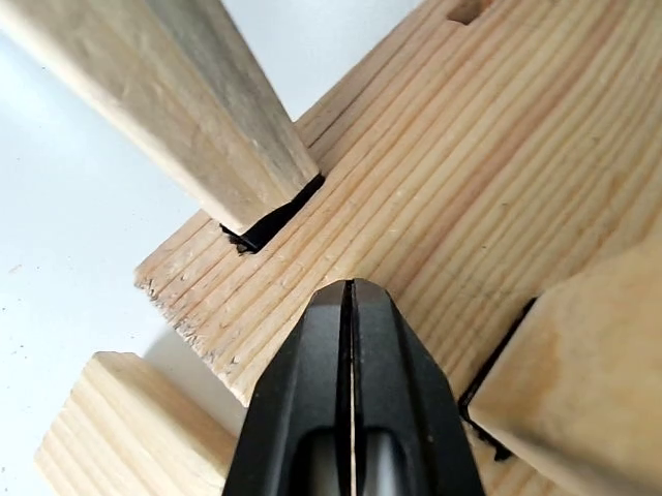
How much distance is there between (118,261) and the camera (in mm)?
129

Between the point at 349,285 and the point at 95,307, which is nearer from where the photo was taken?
the point at 349,285

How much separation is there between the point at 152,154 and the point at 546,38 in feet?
0.486

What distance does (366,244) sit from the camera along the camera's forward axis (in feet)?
0.345

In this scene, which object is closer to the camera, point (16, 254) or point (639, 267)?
point (639, 267)

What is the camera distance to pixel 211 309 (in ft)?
0.355

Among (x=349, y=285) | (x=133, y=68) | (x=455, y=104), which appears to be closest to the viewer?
(x=133, y=68)

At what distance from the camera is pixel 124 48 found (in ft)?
0.212

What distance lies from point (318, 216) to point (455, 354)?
66mm

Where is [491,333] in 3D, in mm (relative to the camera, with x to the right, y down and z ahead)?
(44, 19, 93)

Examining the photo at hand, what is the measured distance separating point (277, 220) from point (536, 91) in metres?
0.106

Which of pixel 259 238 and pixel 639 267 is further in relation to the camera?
pixel 259 238

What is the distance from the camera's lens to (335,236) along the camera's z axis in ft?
0.347

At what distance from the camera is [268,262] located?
0.113m

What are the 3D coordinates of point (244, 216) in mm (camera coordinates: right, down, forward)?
(-34, -18, 109)

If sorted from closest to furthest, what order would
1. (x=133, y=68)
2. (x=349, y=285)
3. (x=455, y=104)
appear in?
(x=133, y=68), (x=349, y=285), (x=455, y=104)

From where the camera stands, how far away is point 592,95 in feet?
0.368

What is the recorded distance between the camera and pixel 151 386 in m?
0.107

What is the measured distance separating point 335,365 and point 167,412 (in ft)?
0.238

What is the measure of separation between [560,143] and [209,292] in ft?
0.430

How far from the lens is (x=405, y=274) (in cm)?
10.2

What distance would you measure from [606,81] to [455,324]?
4.27 inches

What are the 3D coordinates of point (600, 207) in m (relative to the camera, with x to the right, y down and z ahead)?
(0.081, -0.019, 0.099)
